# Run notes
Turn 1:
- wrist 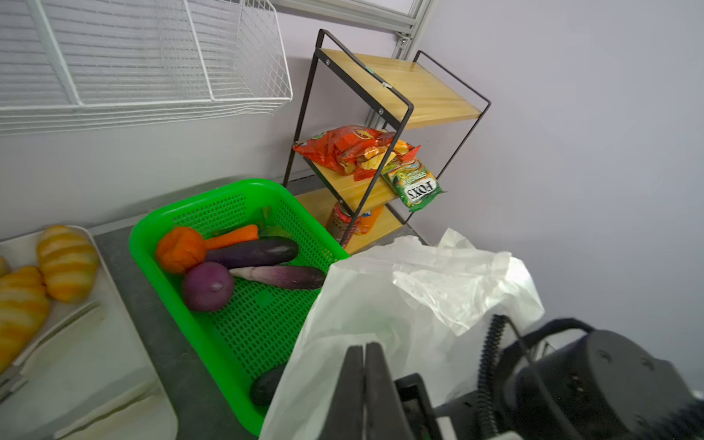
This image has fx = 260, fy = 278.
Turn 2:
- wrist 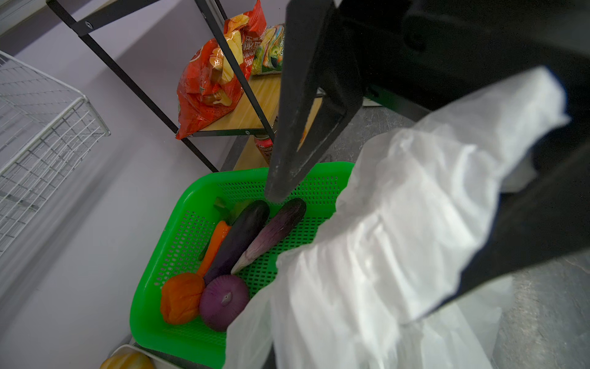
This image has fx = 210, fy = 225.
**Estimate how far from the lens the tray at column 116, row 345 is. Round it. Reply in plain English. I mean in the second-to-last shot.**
15 in.

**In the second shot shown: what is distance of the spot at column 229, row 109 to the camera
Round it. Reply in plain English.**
That's 14 in.

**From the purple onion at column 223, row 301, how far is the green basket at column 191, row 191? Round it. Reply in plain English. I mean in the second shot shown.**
8 in or so.

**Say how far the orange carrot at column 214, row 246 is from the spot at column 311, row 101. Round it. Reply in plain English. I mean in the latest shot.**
Best guess: 15 in.

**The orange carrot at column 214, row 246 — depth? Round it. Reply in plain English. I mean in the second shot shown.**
Roughly 16 in.

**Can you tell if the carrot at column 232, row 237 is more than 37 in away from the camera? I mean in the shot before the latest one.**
No.

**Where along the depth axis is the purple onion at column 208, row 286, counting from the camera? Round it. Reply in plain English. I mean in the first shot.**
16 in or so.

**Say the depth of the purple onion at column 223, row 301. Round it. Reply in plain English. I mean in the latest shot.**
12 in, roughly.

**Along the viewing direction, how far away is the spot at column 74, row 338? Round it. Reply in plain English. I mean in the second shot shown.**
That's 13 in.

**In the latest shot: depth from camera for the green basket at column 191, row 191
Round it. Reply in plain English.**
Roughly 16 in.

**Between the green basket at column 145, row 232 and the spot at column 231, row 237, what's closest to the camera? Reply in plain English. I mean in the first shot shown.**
The green basket at column 145, row 232, by the look of it.

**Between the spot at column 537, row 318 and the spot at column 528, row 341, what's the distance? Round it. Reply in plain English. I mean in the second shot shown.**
That's roughly 1 in.

